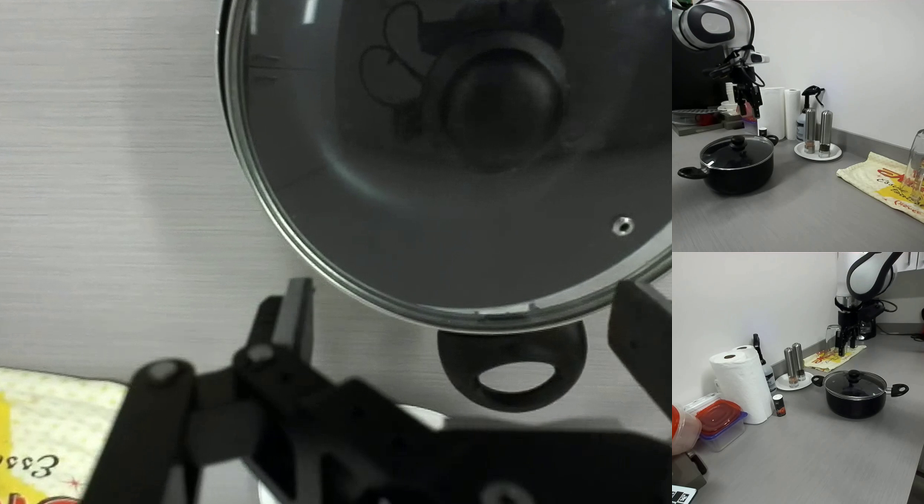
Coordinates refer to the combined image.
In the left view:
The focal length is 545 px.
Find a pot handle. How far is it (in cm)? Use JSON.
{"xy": [512, 347], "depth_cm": 33.3}
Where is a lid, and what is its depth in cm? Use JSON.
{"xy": [475, 221], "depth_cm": 35.4}
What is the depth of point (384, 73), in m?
0.35
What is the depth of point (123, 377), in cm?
50.1
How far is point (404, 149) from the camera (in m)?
0.36
